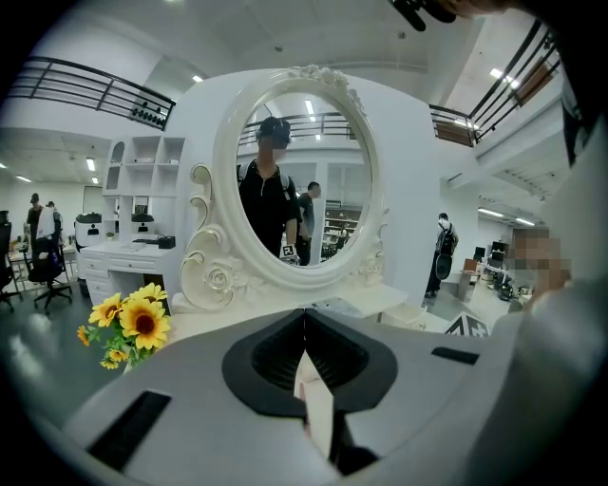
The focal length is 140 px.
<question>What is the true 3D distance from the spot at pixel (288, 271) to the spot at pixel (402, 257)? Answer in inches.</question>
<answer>27.4</answer>
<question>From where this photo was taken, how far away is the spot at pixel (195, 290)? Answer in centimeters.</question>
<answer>25.6</answer>
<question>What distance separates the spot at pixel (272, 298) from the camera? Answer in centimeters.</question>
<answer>35.0</answer>
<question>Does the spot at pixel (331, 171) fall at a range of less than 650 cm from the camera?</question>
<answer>yes</answer>
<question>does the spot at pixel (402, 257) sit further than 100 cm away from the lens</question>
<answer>no</answer>
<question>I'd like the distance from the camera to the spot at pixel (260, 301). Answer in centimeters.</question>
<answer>33.7</answer>
